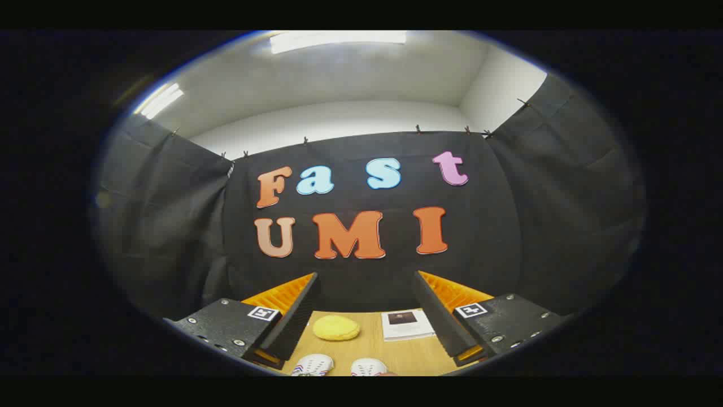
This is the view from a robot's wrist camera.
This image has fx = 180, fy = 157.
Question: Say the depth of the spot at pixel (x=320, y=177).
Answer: 98.6 cm

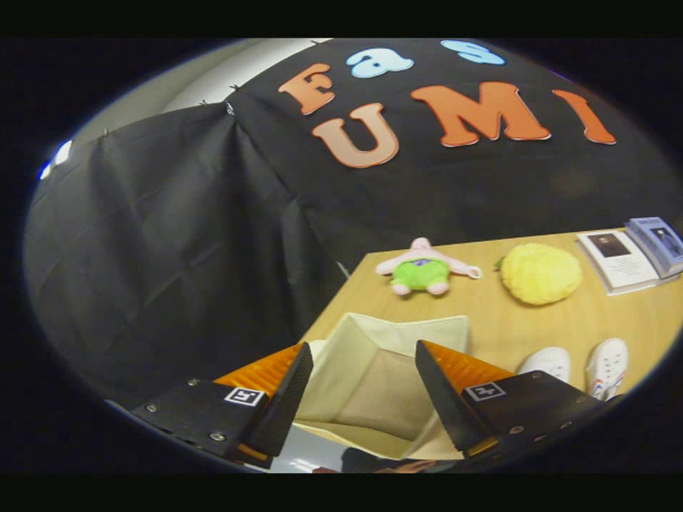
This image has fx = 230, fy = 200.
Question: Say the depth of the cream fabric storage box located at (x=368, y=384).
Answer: 35.7 cm

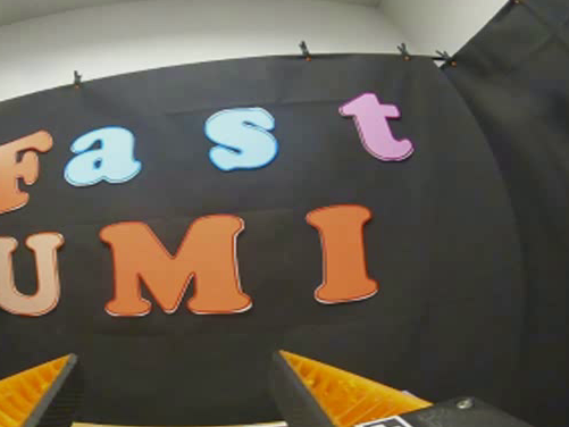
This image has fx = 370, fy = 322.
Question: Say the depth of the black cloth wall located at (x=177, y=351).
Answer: 78.8 cm

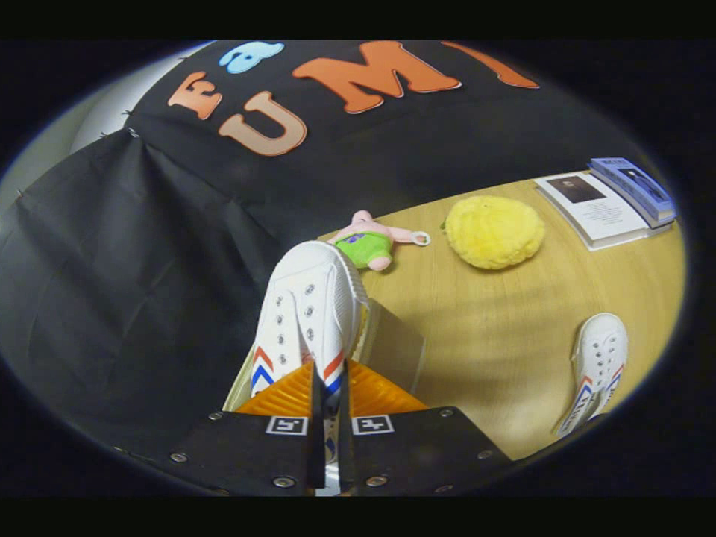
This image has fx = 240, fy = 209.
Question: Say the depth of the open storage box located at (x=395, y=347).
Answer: 26.1 cm

